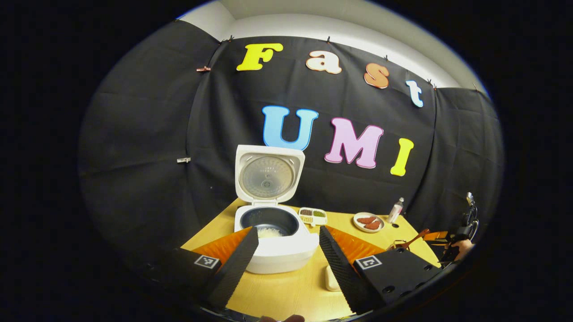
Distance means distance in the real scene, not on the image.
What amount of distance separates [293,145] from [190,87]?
816mm

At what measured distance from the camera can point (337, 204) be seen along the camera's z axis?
863 millimetres

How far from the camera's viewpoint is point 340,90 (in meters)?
0.717

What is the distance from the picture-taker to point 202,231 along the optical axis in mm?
464

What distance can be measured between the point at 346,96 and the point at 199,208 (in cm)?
132.4

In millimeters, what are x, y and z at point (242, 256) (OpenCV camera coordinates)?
(-35, 83, 87)

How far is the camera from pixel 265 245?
11.45 inches

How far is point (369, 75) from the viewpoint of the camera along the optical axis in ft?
2.143

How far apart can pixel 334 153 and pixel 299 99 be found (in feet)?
1.364

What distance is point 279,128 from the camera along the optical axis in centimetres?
80.6

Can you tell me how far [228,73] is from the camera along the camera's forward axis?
0.735 metres

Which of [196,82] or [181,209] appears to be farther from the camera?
[181,209]

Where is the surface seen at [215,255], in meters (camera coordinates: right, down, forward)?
(-0.054, 0.078, 0.076)

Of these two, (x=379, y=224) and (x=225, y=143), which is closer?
(x=379, y=224)

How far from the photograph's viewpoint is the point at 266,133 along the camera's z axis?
81.8 cm

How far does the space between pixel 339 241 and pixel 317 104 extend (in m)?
0.814

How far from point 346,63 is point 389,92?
36.2 centimetres

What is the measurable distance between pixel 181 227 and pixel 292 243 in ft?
3.060

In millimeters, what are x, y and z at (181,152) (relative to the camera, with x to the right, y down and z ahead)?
(-677, -80, 741)

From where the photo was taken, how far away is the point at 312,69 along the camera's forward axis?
69.7 cm

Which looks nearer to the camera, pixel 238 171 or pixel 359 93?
pixel 238 171
